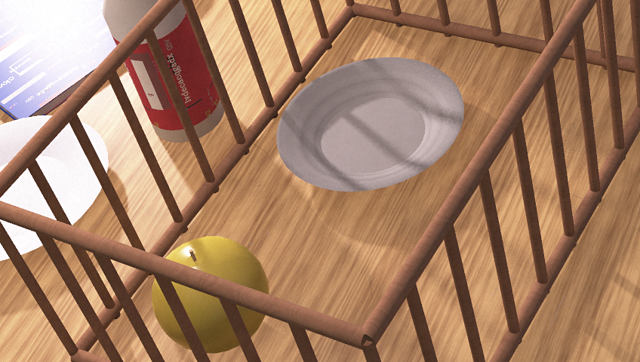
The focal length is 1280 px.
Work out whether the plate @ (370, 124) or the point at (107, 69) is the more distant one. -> plate @ (370, 124)
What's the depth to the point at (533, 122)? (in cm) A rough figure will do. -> 102
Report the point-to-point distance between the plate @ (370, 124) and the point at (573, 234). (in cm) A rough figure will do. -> 22
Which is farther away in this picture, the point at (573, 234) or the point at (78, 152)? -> point at (78, 152)
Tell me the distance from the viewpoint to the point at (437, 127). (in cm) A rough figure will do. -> 103
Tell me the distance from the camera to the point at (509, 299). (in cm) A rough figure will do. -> 84
